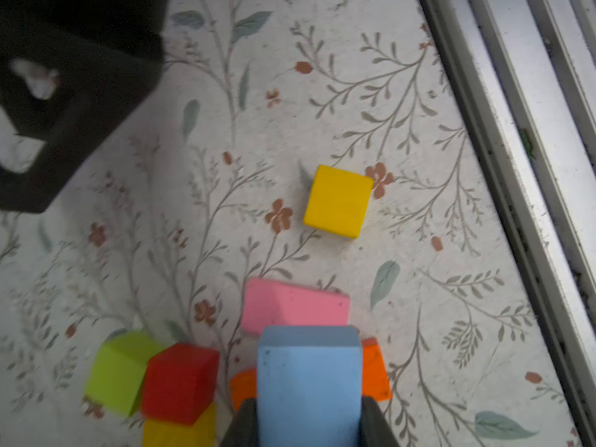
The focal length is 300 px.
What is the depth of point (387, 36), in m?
0.180
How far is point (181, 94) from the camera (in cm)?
19.0
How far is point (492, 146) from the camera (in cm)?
17.9
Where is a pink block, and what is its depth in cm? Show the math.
Pixel: (278, 303)
Opposite edges: (243, 304), (348, 317)
Size in the image = sqrt((348 - 243)^2 + (317 - 304)^2) = 106 px
Physical size ≈ 5.9 cm
Distance = focal length * physical size / size in the image = 300 * 5.9 / 106 = 16.7 cm
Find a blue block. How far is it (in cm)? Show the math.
Pixel: (311, 360)
Opposite edges: (258, 420), (359, 421)
Size in the image = sqrt((359 - 258)^2 + (421 - 420)^2) = 101 px
Physical size ≈ 2.6 cm
Distance = focal length * physical size / size in the image = 300 * 2.6 / 101 = 7.7 cm
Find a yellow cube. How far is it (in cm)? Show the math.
Pixel: (341, 191)
Opposite edges: (330, 231), (347, 171)
Size in the image = sqrt((347 - 330)^2 + (231 - 171)^2) = 62 px
Physical size ≈ 3.1 cm
Distance = focal length * physical size / size in the image = 300 * 3.1 / 62 = 15.0 cm
